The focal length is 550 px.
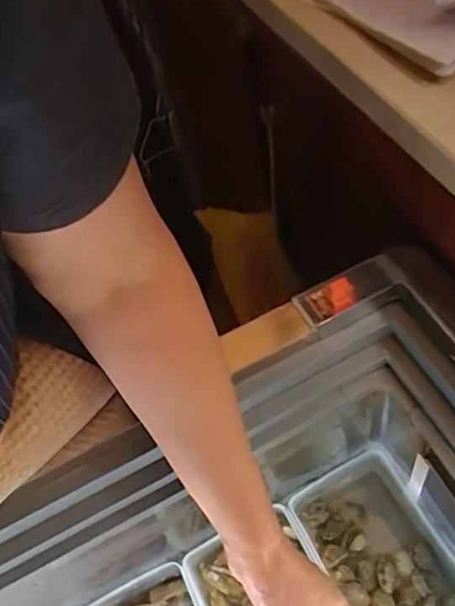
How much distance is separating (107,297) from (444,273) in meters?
0.298

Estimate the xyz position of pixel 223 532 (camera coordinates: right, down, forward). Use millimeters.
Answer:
(-2, 162, 365)

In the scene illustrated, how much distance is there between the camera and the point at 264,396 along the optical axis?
46.4cm

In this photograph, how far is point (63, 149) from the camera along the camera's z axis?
8.94 inches

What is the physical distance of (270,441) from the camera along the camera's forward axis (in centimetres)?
45.8

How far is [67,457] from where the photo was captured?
440 mm

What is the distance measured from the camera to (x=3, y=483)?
0.347 m

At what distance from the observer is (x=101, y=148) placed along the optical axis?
254 millimetres

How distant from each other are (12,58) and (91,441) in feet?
1.021

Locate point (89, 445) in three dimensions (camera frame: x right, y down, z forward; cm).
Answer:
(-10.6, 11.8, 44.2)

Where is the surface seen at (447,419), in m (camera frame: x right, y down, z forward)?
(0.181, 0.098, 0.423)

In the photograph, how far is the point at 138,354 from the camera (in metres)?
0.353

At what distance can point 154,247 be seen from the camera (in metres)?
0.344

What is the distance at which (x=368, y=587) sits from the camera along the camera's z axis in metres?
0.527

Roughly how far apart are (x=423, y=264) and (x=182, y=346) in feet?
0.857
